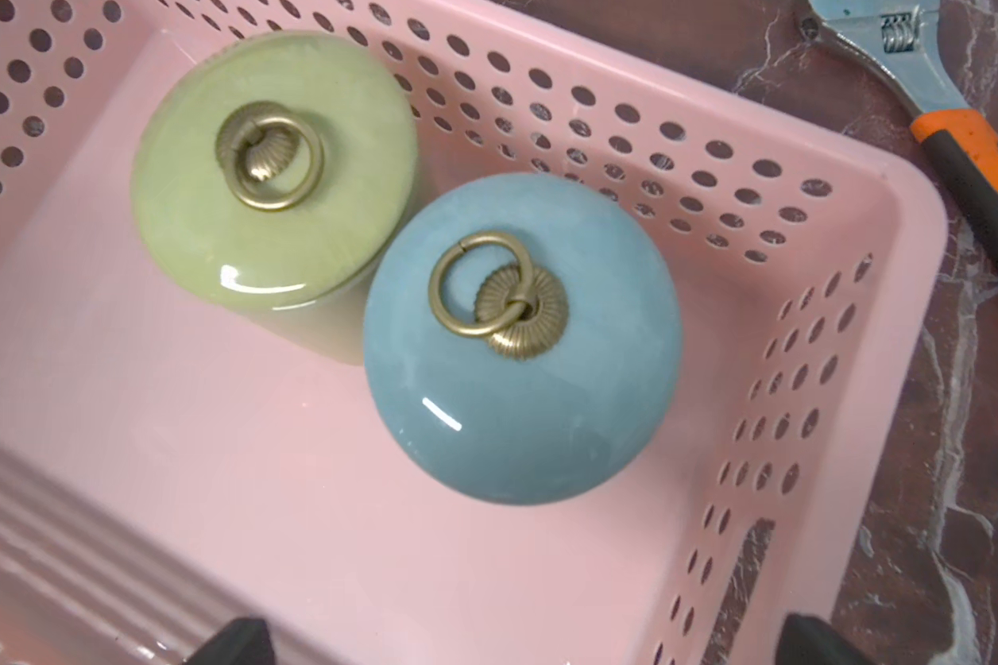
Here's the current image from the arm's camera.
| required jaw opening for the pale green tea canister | 0.08 m. |
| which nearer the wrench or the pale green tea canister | The pale green tea canister. |
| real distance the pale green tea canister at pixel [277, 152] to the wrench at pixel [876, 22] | 0.25 m. |
